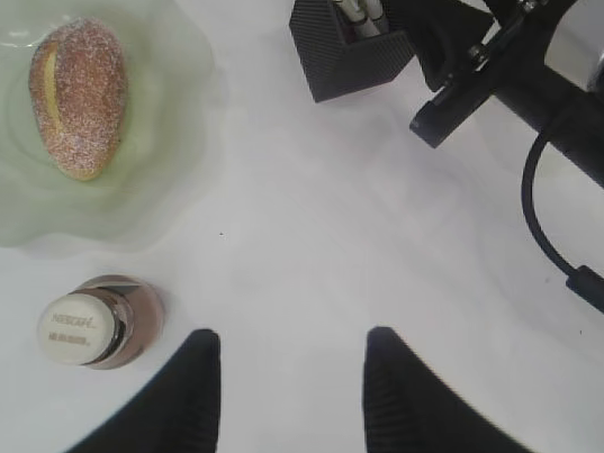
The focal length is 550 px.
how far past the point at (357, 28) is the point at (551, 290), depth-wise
Just about 9.7 centimeters.

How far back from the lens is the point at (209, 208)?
The depth is 43.3 centimeters.

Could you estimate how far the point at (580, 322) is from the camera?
That's 47.0 centimeters.

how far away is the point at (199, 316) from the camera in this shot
42.1 centimeters from the camera.

